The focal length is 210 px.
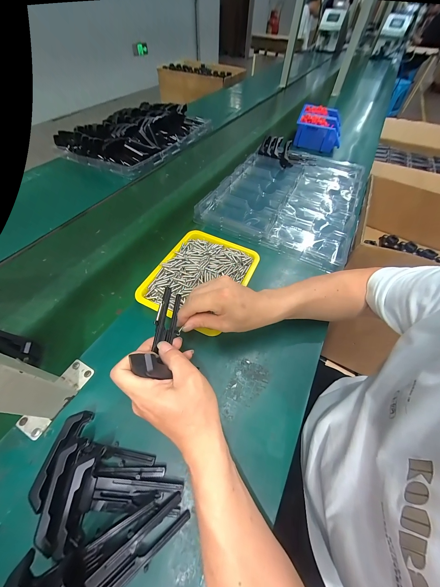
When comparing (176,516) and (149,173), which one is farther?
(149,173)

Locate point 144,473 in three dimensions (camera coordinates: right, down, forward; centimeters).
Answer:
(-9.1, 21.7, 25.3)

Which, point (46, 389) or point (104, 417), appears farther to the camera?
point (104, 417)

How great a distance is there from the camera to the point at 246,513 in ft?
0.64

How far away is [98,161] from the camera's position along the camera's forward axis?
2.164ft

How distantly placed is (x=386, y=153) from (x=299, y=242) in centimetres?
132.7

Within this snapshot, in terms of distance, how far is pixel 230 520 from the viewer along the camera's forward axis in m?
0.19

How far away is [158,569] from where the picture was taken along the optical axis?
216 millimetres

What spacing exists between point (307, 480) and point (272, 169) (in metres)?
0.85

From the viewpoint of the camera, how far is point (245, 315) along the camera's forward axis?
0.920ft

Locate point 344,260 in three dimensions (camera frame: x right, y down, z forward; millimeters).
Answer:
(258, -69, 434)

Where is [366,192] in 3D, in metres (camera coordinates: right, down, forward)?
(0.457, -0.315, 0.655)

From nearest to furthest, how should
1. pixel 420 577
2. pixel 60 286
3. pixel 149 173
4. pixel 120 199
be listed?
pixel 420 577, pixel 60 286, pixel 120 199, pixel 149 173

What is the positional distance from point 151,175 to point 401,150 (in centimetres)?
157.0

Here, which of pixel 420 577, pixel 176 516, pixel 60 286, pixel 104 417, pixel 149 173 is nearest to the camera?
pixel 420 577

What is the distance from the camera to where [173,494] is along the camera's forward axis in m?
0.24

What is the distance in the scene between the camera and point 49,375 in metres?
0.29

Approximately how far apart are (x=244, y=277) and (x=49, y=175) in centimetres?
73.7

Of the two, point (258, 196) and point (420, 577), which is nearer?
point (420, 577)

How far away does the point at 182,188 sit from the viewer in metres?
0.64

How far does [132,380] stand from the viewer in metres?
0.21

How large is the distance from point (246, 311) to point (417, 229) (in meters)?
0.79

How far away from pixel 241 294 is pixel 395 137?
5.633 ft
